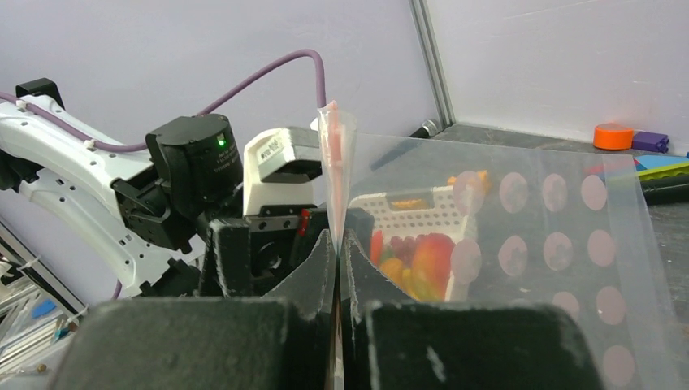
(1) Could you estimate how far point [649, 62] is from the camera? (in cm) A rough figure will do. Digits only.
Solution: 53
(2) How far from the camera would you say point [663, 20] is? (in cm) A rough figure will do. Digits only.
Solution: 49
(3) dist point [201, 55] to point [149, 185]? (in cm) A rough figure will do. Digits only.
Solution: 48
